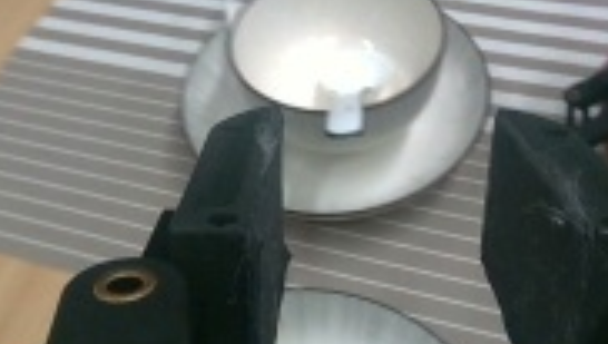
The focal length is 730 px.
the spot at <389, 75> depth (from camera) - 0.420 m.
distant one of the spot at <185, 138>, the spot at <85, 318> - The spot at <185, 138>.
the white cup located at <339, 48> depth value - 0.428 m.
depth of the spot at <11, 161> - 0.454 m.
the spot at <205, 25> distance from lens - 0.511 m.
